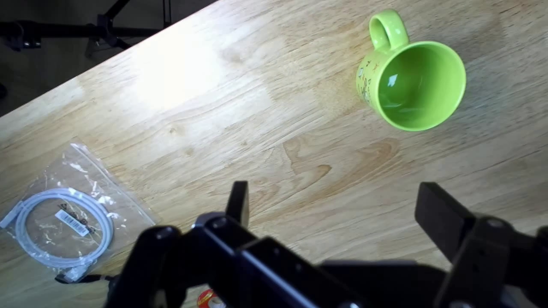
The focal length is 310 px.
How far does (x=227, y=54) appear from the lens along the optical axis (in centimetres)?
38.6

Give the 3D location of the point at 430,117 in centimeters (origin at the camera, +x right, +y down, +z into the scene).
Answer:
(15.8, -3.8, 32.2)

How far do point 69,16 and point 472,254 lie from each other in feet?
4.479

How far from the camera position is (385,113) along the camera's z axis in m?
0.339

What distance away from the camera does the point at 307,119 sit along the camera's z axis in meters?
0.412

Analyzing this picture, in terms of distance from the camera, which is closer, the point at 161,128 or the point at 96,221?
the point at 161,128

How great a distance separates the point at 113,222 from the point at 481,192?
53.7 centimetres

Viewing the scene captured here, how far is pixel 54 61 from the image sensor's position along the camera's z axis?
1110mm

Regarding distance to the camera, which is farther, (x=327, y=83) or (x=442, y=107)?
(x=327, y=83)

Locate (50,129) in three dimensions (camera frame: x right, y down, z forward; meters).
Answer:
(-0.306, -0.035, 0.426)

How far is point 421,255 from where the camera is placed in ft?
1.584

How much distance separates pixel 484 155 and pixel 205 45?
393 millimetres

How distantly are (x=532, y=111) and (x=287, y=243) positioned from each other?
0.373 metres

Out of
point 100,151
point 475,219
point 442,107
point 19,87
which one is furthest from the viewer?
point 19,87

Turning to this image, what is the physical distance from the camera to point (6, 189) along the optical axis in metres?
0.461

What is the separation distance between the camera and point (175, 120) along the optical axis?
417mm

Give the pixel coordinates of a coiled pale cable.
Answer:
(106, 226)

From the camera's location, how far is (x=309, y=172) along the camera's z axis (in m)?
0.438
